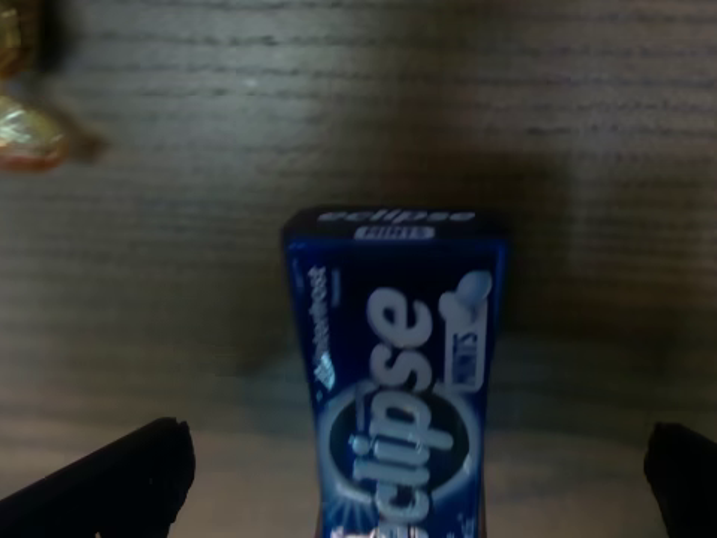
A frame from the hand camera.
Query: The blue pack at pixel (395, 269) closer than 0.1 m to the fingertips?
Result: Yep
